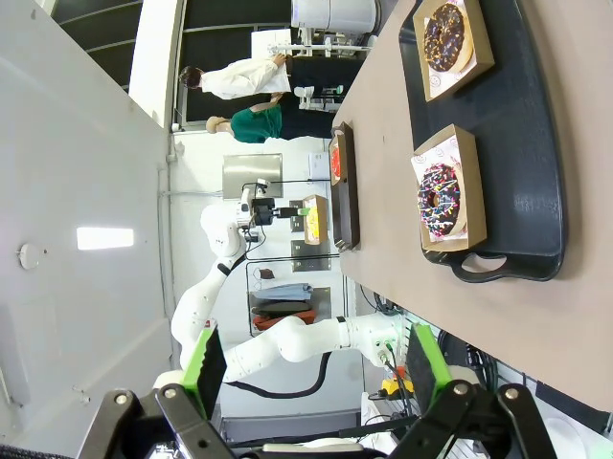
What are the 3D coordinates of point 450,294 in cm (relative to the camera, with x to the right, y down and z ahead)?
(19.9, 8.1, 46.5)

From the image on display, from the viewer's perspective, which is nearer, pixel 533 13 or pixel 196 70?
pixel 533 13

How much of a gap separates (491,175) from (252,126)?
112.84 inches

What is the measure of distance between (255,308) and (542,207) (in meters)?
4.150

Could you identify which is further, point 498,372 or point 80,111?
point 80,111

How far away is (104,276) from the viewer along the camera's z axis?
8.294 ft

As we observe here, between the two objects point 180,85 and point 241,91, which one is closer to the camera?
point 241,91

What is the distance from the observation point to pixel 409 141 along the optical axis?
57.8cm

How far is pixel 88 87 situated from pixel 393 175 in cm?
276.4

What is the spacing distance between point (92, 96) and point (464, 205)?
9.957ft

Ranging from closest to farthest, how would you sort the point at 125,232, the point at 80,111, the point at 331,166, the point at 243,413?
the point at 331,166 < the point at 80,111 < the point at 125,232 < the point at 243,413

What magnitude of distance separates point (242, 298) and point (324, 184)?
1.805 m

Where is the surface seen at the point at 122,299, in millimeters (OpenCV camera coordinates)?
(-1713, 567, 2802)

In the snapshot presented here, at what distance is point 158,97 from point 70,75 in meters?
2.201

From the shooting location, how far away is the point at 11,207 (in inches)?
56.59

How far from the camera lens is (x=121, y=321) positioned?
2.711 metres

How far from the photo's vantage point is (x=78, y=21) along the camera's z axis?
369.2cm

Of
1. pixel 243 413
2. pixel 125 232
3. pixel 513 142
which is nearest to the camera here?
pixel 513 142

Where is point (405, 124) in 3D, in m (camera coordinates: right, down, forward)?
(0.171, -0.204, 0.591)

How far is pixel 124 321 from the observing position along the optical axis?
279.3 cm

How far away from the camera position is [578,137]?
0.706ft

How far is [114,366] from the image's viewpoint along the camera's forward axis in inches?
96.40

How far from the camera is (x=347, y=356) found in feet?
14.482
